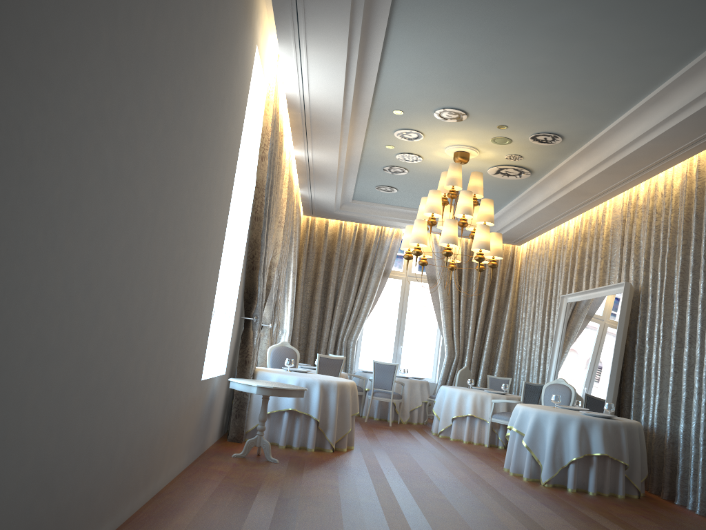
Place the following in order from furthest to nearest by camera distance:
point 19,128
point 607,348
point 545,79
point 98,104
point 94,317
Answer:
1. point 607,348
2. point 545,79
3. point 94,317
4. point 98,104
5. point 19,128

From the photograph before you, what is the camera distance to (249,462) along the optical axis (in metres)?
6.05

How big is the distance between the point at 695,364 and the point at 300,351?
27.1ft

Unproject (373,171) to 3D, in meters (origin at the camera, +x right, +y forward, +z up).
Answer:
(0.35, 10.60, 1.62)

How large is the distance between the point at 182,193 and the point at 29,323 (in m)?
1.95

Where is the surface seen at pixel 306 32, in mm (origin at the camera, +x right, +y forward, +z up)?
(-432, 5677, 2161)

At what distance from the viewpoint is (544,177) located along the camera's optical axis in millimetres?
9639

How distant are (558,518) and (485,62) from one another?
445 centimetres

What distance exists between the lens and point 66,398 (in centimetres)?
261

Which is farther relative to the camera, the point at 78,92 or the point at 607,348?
the point at 607,348

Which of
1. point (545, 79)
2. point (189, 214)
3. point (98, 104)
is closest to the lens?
point (98, 104)

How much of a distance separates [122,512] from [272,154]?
459 cm

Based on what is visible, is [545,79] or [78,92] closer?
[78,92]

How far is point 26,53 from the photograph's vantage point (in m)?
1.93

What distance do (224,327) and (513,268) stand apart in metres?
8.51

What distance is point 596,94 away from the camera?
264 inches

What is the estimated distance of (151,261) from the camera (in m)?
3.55

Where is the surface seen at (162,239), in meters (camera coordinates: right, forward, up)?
(-1.16, 3.72, 0.15)

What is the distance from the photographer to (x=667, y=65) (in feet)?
19.4

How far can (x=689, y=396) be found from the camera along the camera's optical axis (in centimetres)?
702

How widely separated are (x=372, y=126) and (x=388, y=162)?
1.53 meters

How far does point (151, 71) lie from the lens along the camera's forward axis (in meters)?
3.11

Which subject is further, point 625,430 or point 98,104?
point 625,430
